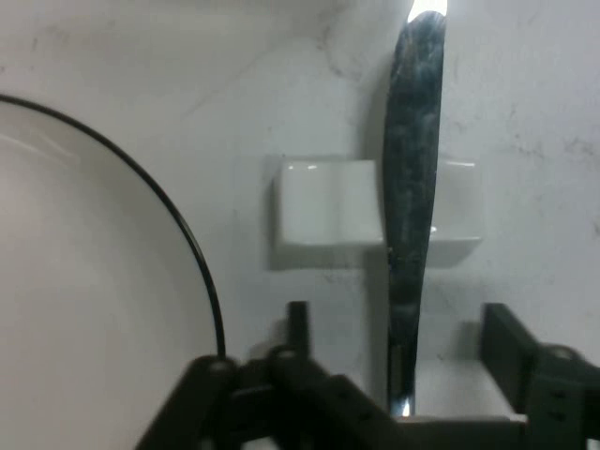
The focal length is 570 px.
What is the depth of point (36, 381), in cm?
18.9
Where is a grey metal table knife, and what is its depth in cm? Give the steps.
Pixel: (415, 83)
Edge pixels: (384, 205), (432, 208)
Span in the image = √((432 - 384)² + (208 - 205)²) = 48 px
True span ≈ 1.6 cm
Distance = focal length × true span / span in the image = 570 × 1.6 / 48 = 19.0 cm
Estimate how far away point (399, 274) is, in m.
0.18
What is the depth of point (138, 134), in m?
0.21
